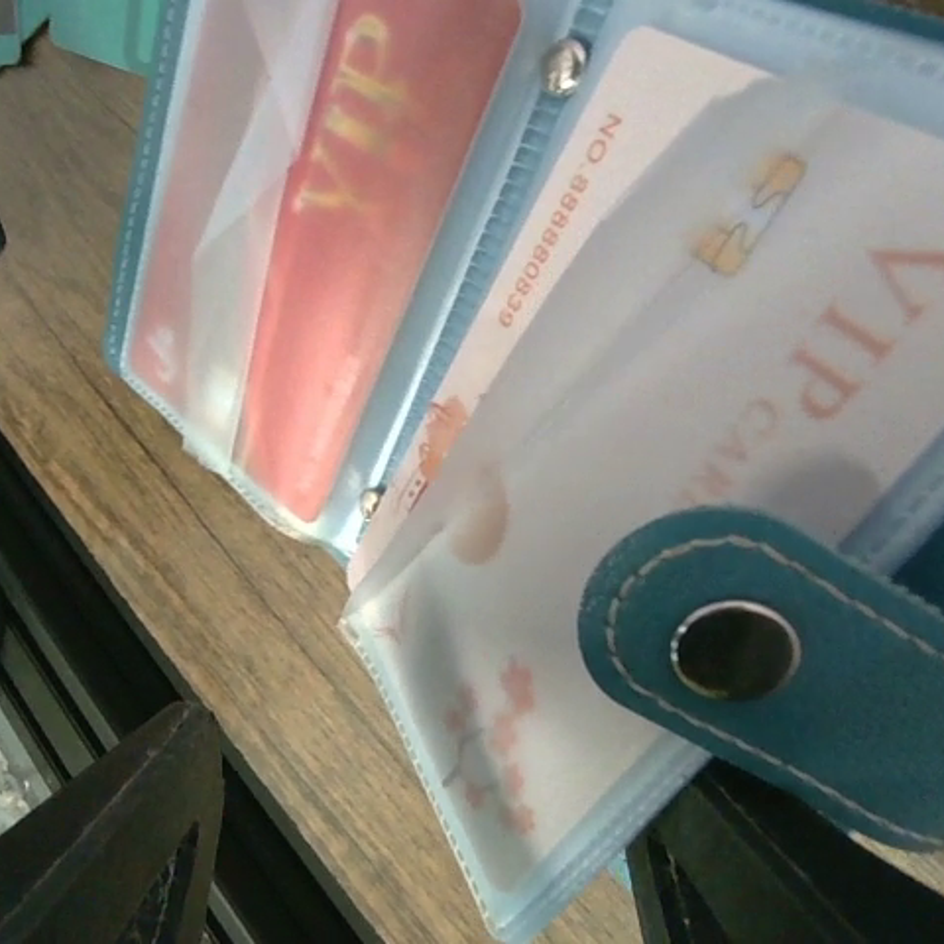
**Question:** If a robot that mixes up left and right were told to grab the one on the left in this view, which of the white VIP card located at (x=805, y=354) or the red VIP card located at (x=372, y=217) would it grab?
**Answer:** The white VIP card.

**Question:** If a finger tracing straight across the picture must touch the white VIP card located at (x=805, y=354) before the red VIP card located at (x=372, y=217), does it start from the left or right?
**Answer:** Right.

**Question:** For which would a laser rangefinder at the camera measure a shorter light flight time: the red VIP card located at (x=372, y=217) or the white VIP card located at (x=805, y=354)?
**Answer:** The white VIP card.

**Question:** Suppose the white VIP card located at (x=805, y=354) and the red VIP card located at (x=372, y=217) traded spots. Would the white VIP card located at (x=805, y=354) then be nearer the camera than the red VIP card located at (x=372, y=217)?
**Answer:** No.

